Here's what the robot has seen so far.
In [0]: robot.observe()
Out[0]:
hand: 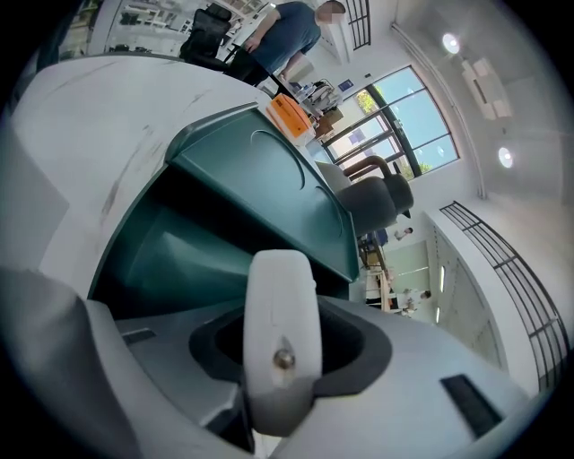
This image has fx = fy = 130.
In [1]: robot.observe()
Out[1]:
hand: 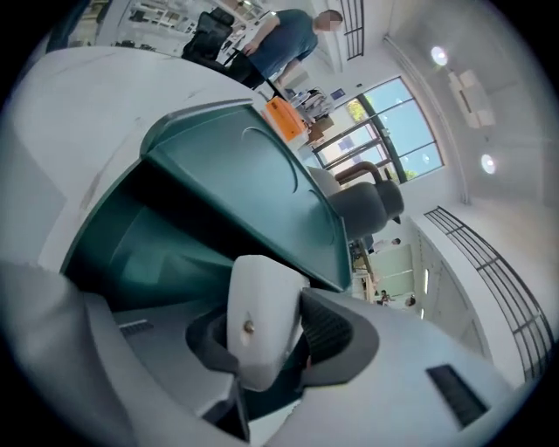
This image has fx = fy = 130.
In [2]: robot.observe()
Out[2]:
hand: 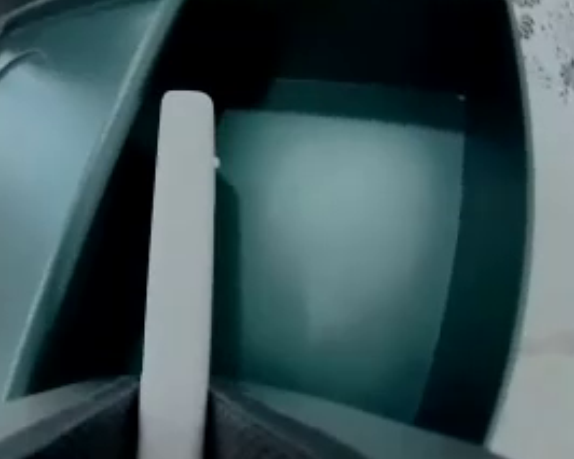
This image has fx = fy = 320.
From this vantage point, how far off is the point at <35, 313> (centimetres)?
From the lens, the point at <35, 313> is about 7.8 cm away.

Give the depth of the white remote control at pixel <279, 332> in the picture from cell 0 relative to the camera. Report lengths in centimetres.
The white remote control at pixel <279, 332> in the picture from cell 0 lies at roughly 6.4 cm from the camera.

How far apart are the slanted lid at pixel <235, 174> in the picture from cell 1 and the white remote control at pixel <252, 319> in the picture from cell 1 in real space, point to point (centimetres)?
distance from the slanted lid at pixel <235, 174> in the picture from cell 1 to the white remote control at pixel <252, 319> in the picture from cell 1 is roughly 8.9 cm

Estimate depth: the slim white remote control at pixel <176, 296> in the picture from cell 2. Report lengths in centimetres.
From where the picture was taken, the slim white remote control at pixel <176, 296> in the picture from cell 2 is about 9.3 cm away.

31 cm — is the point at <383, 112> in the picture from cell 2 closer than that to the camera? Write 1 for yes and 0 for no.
1

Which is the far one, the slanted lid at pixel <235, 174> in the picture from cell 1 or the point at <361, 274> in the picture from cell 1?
Given the slanted lid at pixel <235, 174> in the picture from cell 1 and the point at <361, 274> in the picture from cell 1, the farther one from the lens is the point at <361, 274> in the picture from cell 1.

